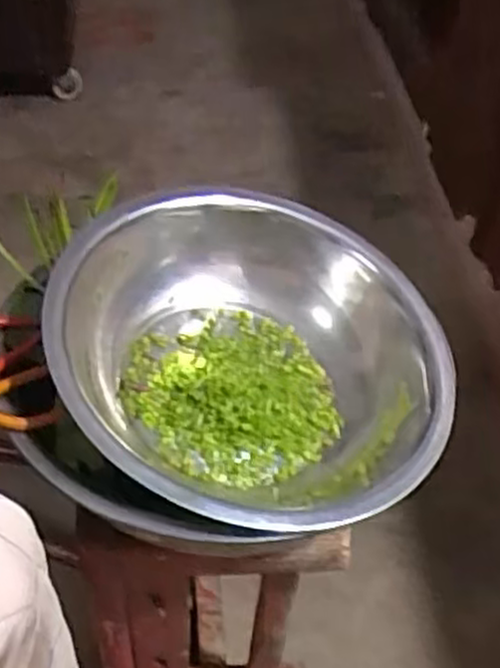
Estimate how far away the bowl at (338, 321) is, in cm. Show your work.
Edges: (46, 358), (454, 360)
Actual size ≈ 30.3 cm
Apparent size = √((454 - 46)² + (360 - 358)²) = 408 px
Focal length ≈ 770 px
Distance = focal length · actual size / apparent size = 770 · 30.3 / 408 = 57.2 cm
